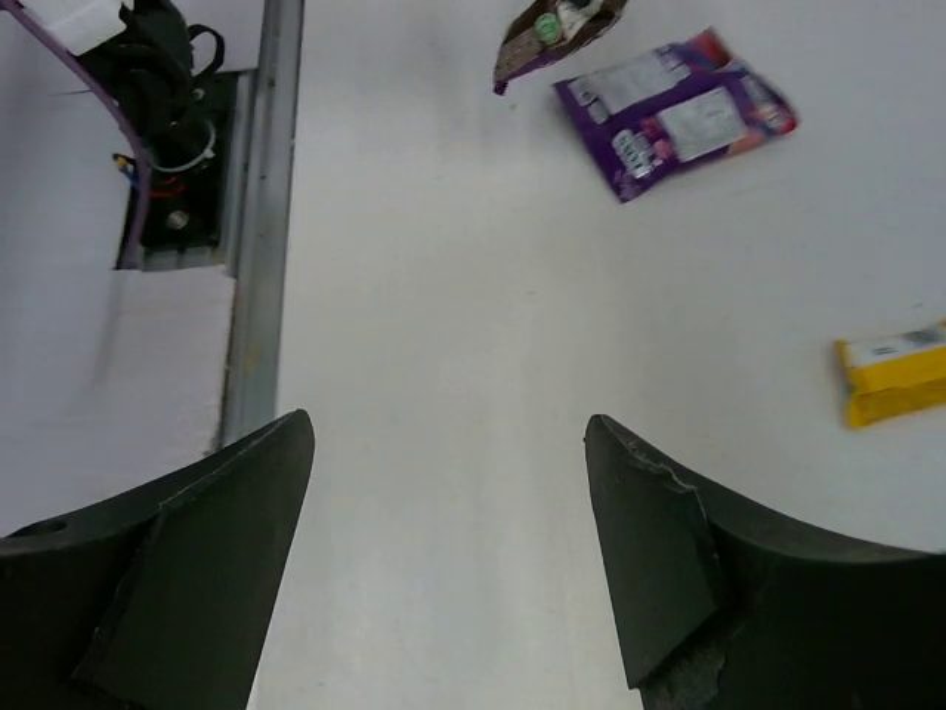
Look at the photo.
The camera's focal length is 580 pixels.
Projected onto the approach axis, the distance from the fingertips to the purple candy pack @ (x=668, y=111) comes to 39.4 cm.
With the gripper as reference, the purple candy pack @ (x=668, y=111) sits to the right.
